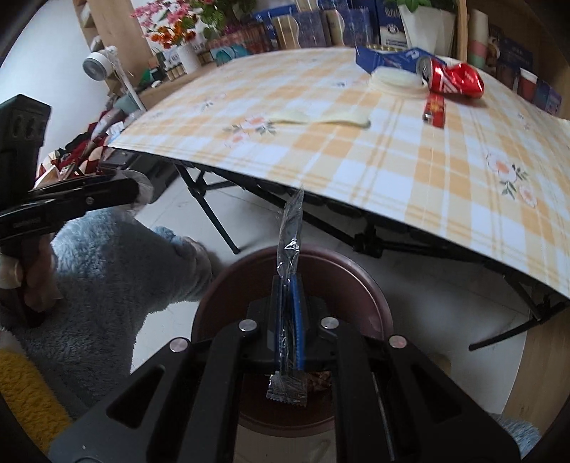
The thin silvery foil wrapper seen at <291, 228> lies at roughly 13.2 cm from the camera.
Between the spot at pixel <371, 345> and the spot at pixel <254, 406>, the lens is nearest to the spot at pixel <371, 345>.
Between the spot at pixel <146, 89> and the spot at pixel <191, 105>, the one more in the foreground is the spot at pixel <191, 105>.
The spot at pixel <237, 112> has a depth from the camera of 25.9 cm.
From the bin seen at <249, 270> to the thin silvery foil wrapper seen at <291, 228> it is 20.4 cm.
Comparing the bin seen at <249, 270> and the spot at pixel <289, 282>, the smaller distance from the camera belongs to the spot at pixel <289, 282>.
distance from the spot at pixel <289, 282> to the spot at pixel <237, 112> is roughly 24.3 cm
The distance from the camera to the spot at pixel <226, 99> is 30.8 cm.
